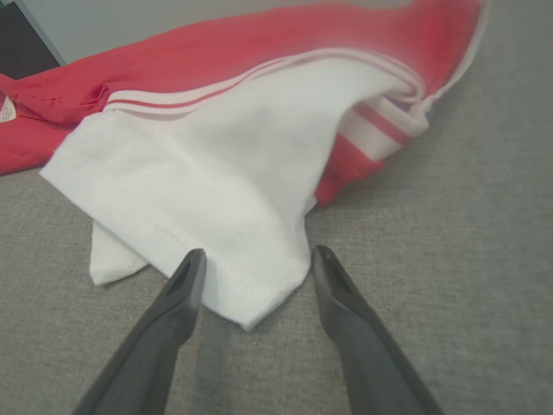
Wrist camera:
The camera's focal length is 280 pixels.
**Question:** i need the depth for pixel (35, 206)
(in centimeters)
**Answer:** About 16.3 centimetres

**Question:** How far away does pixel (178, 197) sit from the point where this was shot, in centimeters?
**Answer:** About 11.4 centimetres

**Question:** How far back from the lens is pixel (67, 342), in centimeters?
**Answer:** About 10.6 centimetres

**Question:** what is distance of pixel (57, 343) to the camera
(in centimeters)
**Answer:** About 10.7 centimetres

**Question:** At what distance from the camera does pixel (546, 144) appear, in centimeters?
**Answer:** About 11.6 centimetres

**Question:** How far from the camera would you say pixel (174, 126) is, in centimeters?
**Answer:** About 13.3 centimetres

